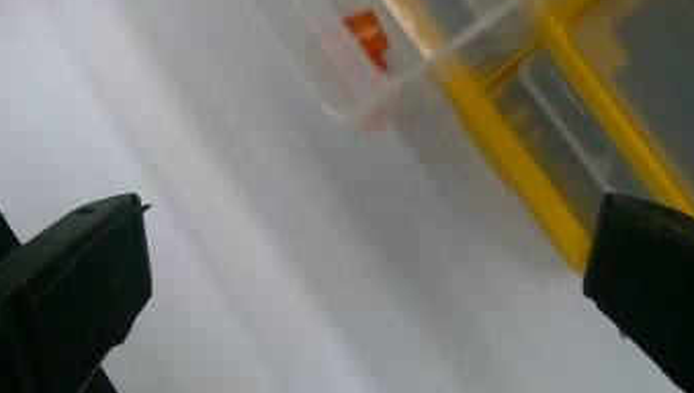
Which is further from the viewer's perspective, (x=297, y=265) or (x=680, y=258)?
(x=297, y=265)

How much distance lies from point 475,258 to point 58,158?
28.2 centimetres

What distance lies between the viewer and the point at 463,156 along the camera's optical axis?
301mm

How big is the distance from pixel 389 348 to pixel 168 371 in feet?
0.470

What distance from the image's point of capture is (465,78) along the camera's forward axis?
27.5 cm

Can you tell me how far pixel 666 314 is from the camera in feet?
0.251

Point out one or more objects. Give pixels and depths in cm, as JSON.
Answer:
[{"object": "drawer", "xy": [426, 44], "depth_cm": 28.2}]

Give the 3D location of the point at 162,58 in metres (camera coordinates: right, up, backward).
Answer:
(-0.123, 0.092, -0.291)

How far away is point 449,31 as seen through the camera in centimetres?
27.5

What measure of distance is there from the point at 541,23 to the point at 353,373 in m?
0.226

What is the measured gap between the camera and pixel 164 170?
0.287 meters

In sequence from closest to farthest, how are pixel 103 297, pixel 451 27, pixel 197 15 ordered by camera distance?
1. pixel 103 297
2. pixel 451 27
3. pixel 197 15

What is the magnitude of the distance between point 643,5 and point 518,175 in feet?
0.403

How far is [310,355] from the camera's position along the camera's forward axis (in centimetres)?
28.8

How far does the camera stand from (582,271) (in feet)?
0.924

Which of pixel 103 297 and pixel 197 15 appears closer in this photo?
pixel 103 297

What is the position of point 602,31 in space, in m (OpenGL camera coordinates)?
(0.101, 0.065, -0.179)

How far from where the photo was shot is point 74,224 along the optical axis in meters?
0.072
